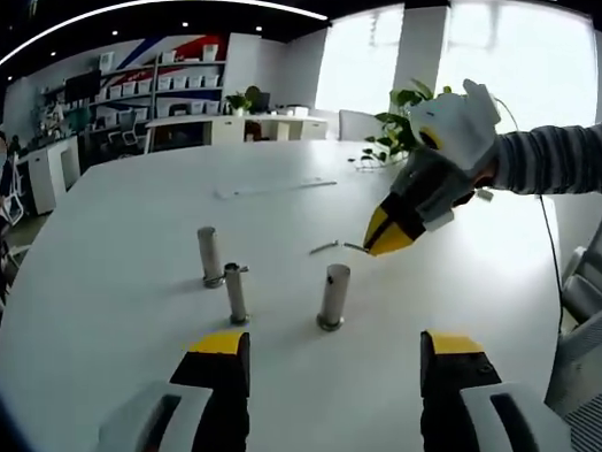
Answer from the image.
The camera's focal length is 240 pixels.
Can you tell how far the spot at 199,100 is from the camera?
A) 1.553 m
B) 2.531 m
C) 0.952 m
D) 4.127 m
D)

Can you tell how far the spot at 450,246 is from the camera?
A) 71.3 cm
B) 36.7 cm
B)

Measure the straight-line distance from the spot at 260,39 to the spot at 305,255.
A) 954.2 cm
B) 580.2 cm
B)

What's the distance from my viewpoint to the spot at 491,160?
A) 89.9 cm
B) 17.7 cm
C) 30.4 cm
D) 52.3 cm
B)

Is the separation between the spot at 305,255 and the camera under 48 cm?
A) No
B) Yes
B)

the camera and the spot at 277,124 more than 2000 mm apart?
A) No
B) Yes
B)

